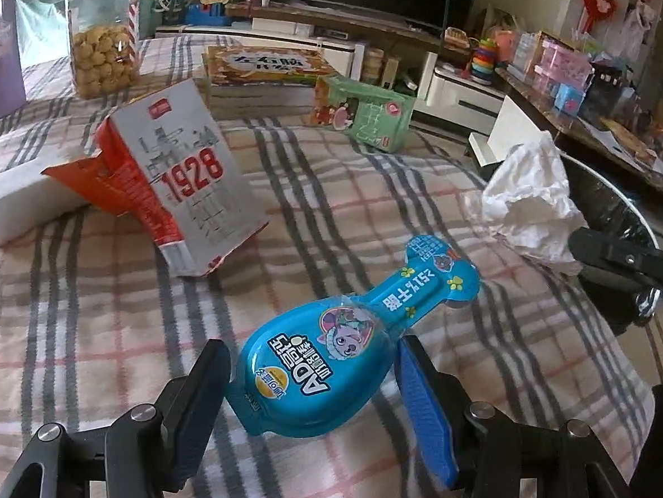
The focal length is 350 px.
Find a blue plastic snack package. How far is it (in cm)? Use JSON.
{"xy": [306, 371], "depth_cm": 10.6}
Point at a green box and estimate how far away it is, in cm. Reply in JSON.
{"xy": [375, 115], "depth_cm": 27.2}
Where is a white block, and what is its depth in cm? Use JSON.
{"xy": [19, 199], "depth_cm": 14.7}
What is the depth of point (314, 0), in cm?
144.4
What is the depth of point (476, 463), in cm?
6.0
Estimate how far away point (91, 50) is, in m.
0.29
